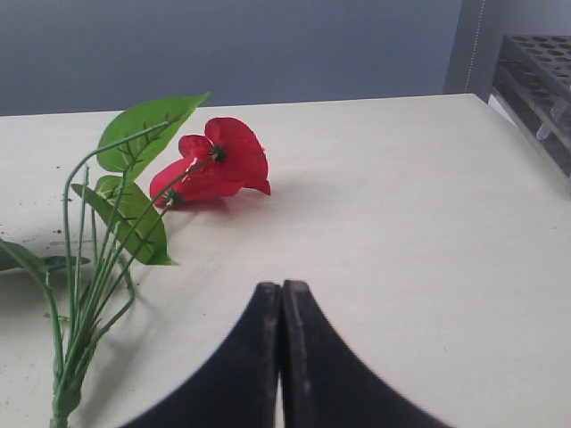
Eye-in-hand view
Say how far the dark rack at (540, 89) is from the point at (459, 72). ~46.5 cm
What's the camera's distance to the point at (53, 21)? ~85.5 cm
What is the depth value of the point at (459, 72)? ~96.3 cm
What's the z-distance of the dark rack at (540, 89) from the camera? ~52.7 cm
